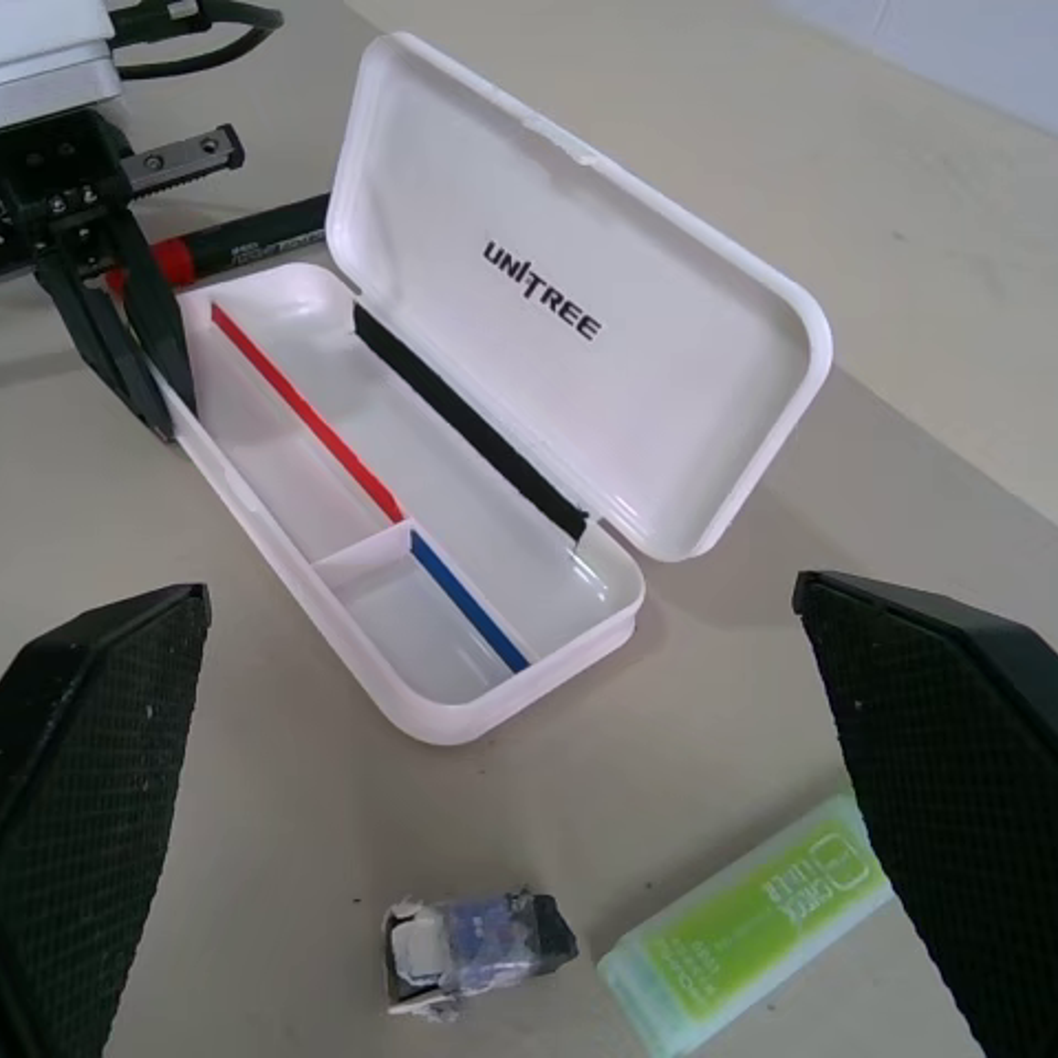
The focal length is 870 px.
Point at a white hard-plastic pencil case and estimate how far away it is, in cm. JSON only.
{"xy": [554, 358], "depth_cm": 26.2}
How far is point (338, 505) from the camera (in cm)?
27.8
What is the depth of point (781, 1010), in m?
0.185
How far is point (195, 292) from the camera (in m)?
0.317
